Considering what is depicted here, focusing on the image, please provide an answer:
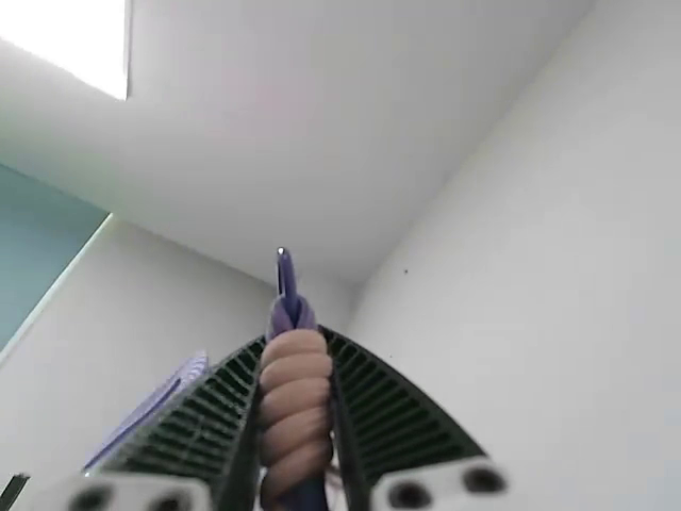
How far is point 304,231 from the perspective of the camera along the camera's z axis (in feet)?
5.907

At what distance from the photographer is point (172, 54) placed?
135.8cm

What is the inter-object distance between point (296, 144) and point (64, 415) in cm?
119.9

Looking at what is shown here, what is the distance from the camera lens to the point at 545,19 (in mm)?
1039

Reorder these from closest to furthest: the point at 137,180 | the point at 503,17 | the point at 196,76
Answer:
the point at 503,17, the point at 196,76, the point at 137,180

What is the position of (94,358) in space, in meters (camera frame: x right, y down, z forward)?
(-0.877, 0.399, 1.760)

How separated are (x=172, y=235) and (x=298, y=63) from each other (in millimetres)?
1055

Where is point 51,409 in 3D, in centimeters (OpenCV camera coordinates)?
(-95.5, 54.2, 162.6)

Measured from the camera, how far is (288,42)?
1.238m

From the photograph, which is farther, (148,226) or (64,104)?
(148,226)

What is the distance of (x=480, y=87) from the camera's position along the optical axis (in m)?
1.200

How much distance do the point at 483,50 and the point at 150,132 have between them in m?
1.079

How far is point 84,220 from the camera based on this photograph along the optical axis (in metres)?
2.214

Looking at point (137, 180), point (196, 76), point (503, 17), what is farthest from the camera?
point (137, 180)

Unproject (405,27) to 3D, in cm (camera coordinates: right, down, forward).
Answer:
(16.6, -51.7, 112.8)

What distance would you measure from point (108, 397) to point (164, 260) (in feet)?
1.930

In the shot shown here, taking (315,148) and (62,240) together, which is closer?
(315,148)

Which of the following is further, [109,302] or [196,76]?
[109,302]

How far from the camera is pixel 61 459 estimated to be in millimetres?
1552

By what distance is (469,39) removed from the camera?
1113 mm

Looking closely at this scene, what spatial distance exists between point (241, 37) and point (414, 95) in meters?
0.480

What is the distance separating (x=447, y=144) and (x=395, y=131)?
0.494 feet

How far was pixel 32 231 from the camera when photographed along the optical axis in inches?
83.08
